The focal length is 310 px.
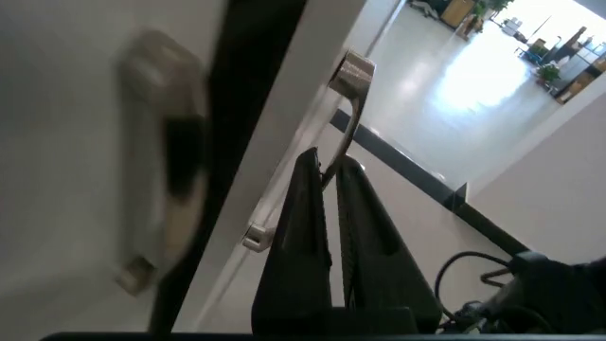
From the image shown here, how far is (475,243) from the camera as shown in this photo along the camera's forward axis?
55.07 inches

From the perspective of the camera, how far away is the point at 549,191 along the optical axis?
1246 millimetres

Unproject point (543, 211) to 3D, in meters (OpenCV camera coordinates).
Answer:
(1.018, 0.152, 1.281)

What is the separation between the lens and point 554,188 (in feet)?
4.047

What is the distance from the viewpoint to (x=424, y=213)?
144.3 cm

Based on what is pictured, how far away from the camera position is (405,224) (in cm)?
134.5

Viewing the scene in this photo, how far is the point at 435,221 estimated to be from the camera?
142.7 cm

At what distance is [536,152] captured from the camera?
48.15 inches

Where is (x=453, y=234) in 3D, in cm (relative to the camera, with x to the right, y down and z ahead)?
(69.4, 26.9, 140.1)

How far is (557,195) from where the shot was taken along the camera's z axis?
4.041 feet

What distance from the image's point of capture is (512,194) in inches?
52.18

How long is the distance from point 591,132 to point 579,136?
34mm

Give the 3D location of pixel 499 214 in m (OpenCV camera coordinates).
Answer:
(0.900, 0.177, 1.387)
